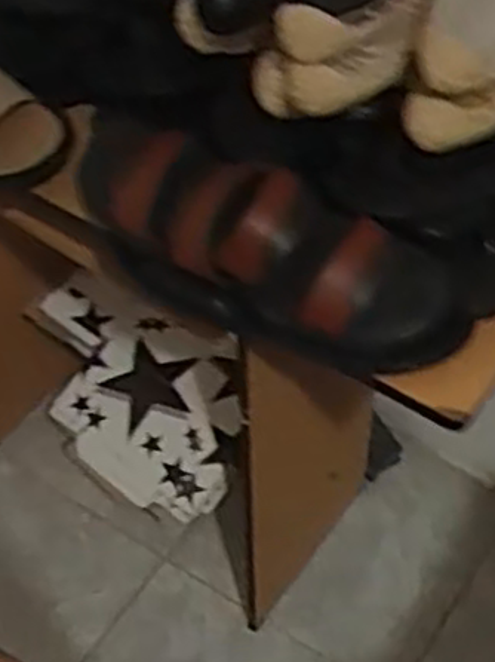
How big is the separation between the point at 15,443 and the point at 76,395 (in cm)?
27.2

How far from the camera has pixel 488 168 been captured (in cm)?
92.2

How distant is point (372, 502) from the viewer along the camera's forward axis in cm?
165.9

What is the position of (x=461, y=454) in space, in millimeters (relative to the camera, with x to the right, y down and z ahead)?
(354, 203, 1673)

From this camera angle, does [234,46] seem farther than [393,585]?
No

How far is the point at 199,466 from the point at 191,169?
1.865ft

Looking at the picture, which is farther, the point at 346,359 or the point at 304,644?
the point at 304,644

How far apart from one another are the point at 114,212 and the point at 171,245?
0.231 feet

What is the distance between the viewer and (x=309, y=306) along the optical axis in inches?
32.20

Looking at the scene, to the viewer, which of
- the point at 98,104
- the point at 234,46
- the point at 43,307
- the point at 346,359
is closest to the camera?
the point at 346,359

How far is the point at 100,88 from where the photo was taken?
1.063 m

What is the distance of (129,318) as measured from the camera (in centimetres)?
152.9

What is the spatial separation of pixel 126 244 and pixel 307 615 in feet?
2.594

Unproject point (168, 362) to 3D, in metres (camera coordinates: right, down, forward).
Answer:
(-0.112, 0.046, 1.466)

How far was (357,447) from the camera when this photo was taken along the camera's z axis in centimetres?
145.2

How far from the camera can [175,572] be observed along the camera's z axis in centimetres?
157.2

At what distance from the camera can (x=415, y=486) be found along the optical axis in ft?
5.541

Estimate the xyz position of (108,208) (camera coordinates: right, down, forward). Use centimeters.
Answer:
(-12.2, -10.6, 93.7)

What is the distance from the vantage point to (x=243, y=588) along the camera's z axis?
1.548m

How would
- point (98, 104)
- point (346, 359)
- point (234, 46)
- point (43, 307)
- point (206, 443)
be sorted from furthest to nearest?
point (43, 307)
point (206, 443)
point (98, 104)
point (234, 46)
point (346, 359)

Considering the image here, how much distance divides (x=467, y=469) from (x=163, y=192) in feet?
3.132

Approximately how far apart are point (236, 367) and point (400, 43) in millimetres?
695
